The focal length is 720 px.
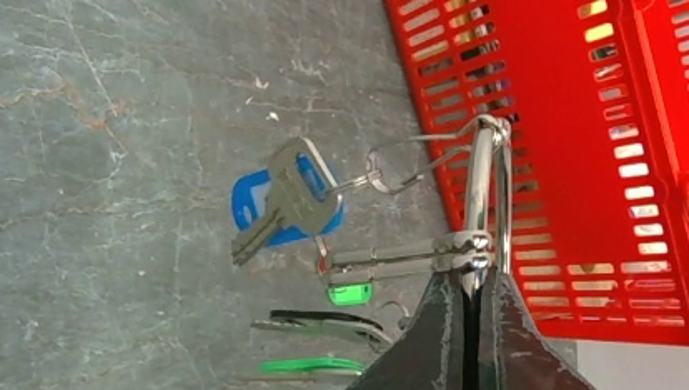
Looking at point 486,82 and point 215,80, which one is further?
point 486,82

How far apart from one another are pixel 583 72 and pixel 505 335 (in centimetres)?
47.6

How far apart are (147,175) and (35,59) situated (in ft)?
0.279

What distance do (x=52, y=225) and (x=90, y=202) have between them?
2.5 centimetres

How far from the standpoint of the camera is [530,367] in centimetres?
9.1

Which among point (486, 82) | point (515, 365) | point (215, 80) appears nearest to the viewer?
point (515, 365)

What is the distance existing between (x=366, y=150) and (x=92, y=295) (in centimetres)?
26.3

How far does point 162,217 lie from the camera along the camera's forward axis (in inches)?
18.07

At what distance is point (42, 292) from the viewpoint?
0.401m

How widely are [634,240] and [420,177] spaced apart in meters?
0.202

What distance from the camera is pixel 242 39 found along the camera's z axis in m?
0.531

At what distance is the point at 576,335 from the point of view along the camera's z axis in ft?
2.005

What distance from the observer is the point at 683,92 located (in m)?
0.755

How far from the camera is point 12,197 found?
1.310ft

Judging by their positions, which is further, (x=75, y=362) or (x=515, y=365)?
(x=75, y=362)

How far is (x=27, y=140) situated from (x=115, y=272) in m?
0.083

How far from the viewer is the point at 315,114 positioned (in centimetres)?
57.3

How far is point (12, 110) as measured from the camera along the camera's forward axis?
407 mm

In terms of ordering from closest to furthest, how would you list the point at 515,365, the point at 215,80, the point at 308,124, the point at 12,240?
1. the point at 515,365
2. the point at 12,240
3. the point at 215,80
4. the point at 308,124

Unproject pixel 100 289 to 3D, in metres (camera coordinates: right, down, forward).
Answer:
(-0.130, 0.052, 0.424)

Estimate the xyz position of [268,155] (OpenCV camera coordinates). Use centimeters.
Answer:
(-5.1, -2.8, 53.2)

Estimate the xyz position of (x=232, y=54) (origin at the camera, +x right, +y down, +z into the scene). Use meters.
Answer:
(-0.075, -0.098, 0.523)

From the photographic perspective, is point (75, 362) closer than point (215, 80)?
Yes
